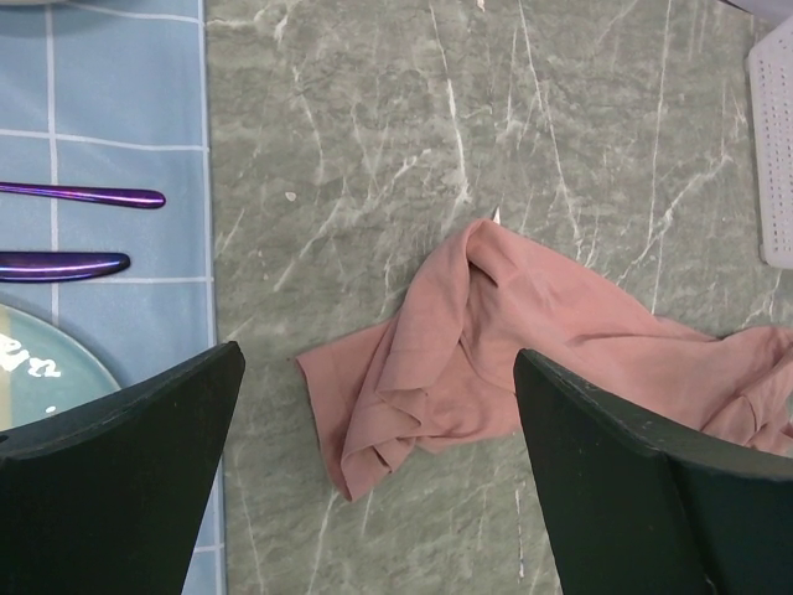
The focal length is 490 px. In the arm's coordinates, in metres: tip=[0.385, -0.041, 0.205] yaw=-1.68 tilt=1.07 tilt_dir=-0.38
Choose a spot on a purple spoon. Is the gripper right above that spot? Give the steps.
Purple spoon: at (117, 197)
Going straight down, the gripper lands at: (257, 358)
Error right in the picture: about -0.088 m
Error up in the picture: about 0.093 m
Picture right, in the arm's axes = (cos(yaw), sin(yaw)) = (cos(-1.68), sin(-1.68)) = (-0.109, -0.994)
Picture up, in the arm's axes = (-sin(yaw), cos(yaw)) = (0.994, -0.109)
Move = error right * picture right + error up * picture up = -0.088 * (-0.109, -0.994) + 0.093 * (0.994, -0.109) = (0.102, 0.077) m
New position = tip + move = (0.385, -0.041) + (0.102, 0.077) = (0.487, 0.036) m
Distance to move = sqrt(0.102^2 + 0.077^2) = 0.128 m
Lined up (within 0.02 m)? 0.128 >= 0.02, so no
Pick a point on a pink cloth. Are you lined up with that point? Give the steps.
Pink cloth: at (423, 378)
Going straight down, the gripper lands at: (257, 358)
Error right in the picture: about 0.102 m
Error up in the picture: about -0.011 m
Picture right, in the arm's axes = (cos(yaw), sin(yaw)) = (cos(-1.68), sin(-1.68)) = (-0.109, -0.994)
Picture up, in the arm's axes = (-sin(yaw), cos(yaw)) = (0.994, -0.109)
Move = error right * picture right + error up * picture up = 0.102 * (-0.109, -0.994) + (-0.011) * (0.994, -0.109) = (-0.022, -0.100) m
New position = tip + move = (0.385, -0.041) + (-0.022, -0.100) = (0.363, -0.141) m
Distance to move = sqrt((-0.022)^2 + (-0.100)^2) = 0.102 m
Lined up (within 0.02 m)? 0.102 >= 0.02, so no
